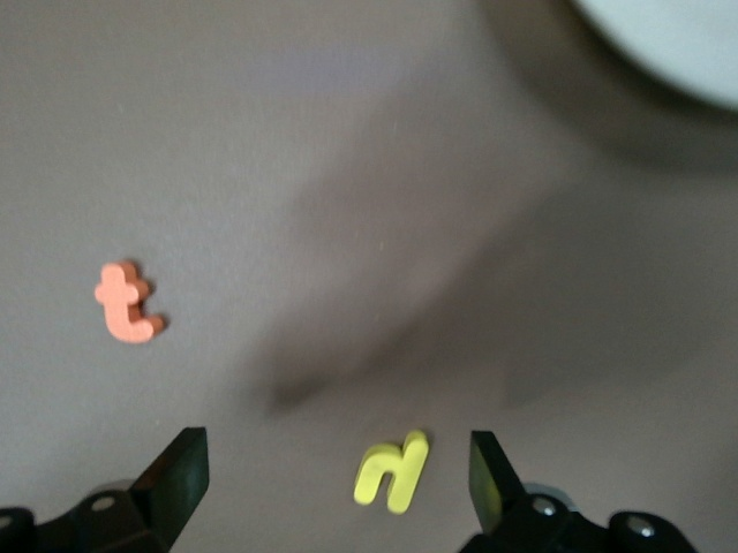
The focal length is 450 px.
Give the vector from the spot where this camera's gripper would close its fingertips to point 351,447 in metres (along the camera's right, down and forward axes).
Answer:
(0.002, 0.010, 0.020)

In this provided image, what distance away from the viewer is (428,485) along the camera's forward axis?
0.187m

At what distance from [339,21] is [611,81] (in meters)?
0.099

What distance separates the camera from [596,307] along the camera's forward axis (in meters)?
0.173

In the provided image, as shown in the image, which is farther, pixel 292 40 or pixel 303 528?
pixel 303 528

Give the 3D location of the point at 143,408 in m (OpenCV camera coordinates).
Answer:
(-0.094, 0.054, 0.182)

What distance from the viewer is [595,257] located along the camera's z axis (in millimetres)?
170

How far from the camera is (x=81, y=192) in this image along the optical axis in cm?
16.8

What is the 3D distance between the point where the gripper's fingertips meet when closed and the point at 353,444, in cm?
2.2

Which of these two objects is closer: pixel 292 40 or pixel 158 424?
pixel 292 40

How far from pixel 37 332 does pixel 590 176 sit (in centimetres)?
22.4

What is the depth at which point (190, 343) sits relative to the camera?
17.7 centimetres

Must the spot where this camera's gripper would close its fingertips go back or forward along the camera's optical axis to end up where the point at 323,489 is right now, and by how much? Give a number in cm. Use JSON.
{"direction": "forward", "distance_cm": 2.3}

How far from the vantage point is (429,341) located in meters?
0.176

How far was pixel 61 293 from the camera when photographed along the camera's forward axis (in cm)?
17.5

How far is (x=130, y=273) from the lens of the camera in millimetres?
168

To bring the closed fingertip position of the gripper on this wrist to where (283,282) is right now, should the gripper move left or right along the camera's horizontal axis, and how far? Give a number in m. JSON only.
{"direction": "left", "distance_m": 0.024}

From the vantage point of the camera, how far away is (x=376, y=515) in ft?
0.620

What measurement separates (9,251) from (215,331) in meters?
0.085

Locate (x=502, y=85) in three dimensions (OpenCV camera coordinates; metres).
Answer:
(0.047, -0.069, 0.160)

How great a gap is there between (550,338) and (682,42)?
4.34 inches

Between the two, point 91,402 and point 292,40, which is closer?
point 292,40

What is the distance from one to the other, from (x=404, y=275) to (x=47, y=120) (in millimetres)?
145

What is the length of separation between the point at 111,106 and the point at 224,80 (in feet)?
0.142

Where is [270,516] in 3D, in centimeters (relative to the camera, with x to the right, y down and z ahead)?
(-4.3, 10.2, 19.0)
